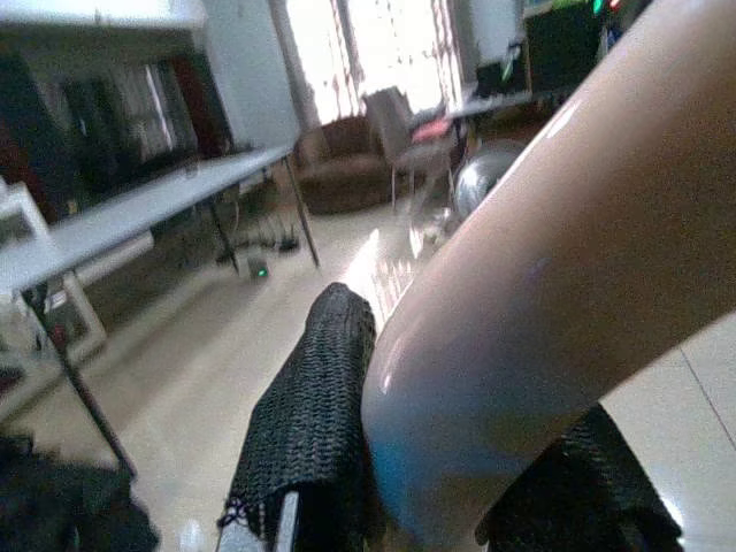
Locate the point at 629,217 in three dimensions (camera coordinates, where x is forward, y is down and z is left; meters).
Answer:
(0.059, -0.007, -0.033)

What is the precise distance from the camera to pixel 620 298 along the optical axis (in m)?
0.062

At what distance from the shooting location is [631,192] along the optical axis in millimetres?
58

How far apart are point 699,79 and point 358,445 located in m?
0.064

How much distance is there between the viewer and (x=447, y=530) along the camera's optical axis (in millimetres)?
63

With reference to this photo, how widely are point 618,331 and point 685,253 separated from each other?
0.047 ft

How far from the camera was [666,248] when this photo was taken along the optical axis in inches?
2.29

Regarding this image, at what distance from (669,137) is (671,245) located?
1.3 cm

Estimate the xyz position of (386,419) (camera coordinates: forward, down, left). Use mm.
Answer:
(60, 19, -2)

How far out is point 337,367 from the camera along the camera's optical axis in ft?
0.231

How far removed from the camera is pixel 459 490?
6.0 centimetres

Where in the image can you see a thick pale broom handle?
[542, 311]

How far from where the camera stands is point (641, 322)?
65mm

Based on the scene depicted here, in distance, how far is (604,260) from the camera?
2.40 inches
